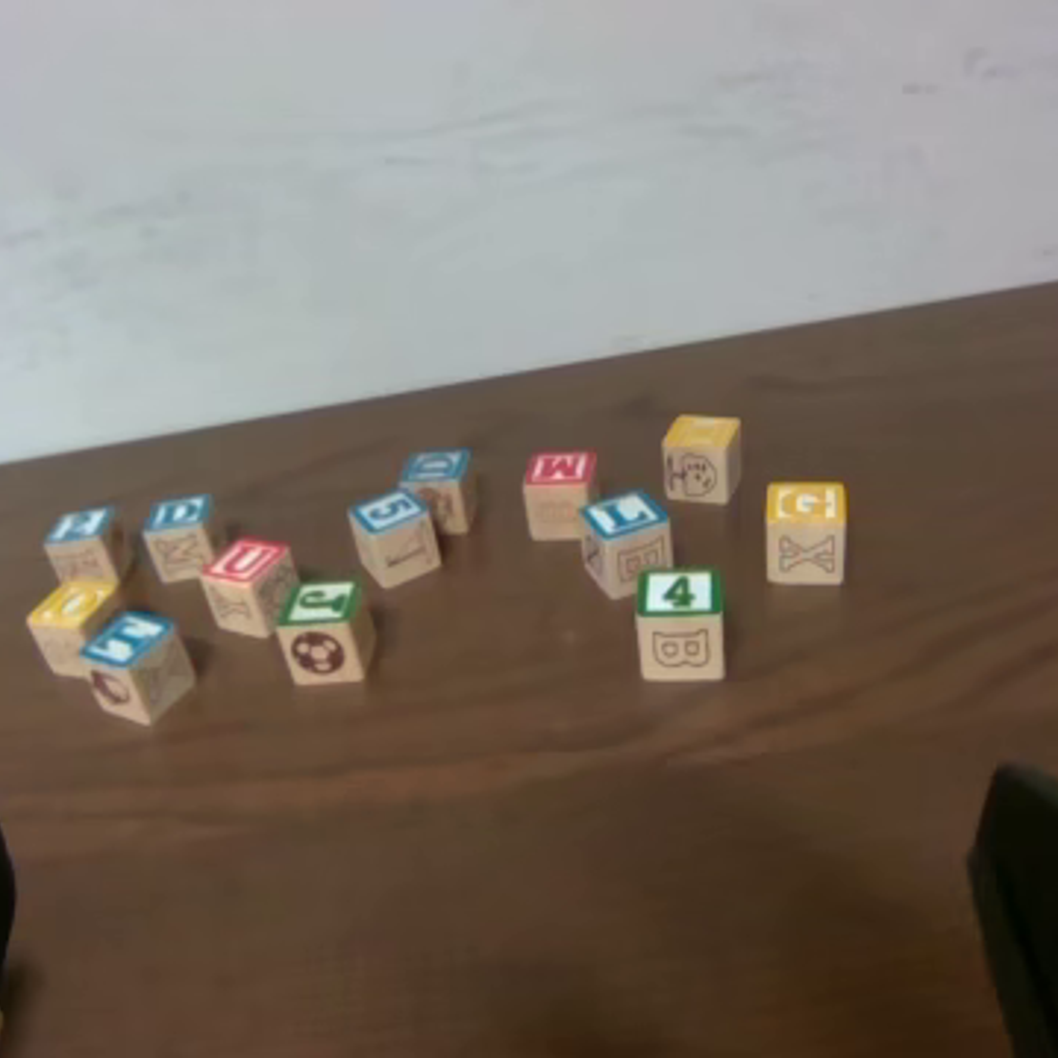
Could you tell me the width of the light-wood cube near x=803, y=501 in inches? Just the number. 1
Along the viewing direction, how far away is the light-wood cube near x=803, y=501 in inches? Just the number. 15
